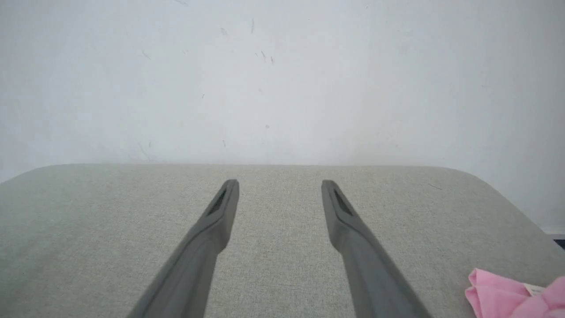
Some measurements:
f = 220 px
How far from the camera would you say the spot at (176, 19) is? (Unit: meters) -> Roughly 0.447m
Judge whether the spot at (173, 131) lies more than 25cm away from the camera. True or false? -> True
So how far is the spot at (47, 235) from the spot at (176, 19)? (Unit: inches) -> Roughly 17.4in
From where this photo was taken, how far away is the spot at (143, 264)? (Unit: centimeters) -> Roughly 24.2cm
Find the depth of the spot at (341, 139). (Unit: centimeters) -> Roughly 53.9cm
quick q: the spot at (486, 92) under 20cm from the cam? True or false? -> False
